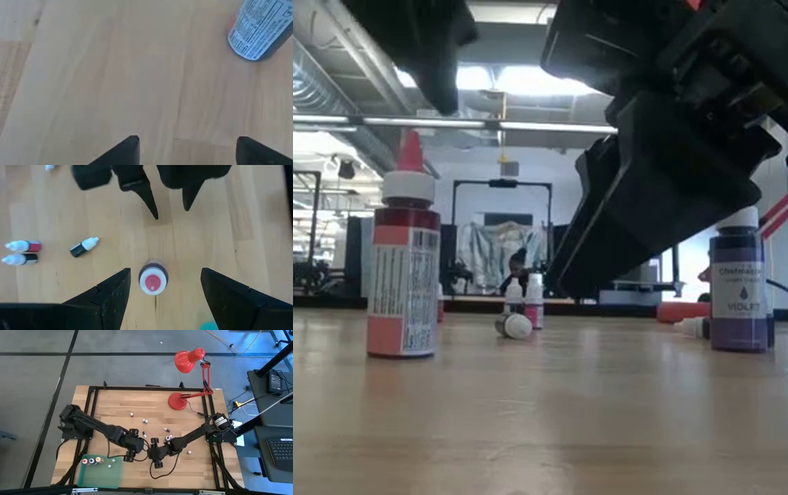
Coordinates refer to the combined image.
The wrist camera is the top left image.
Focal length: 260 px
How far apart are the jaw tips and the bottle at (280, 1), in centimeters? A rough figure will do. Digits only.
8
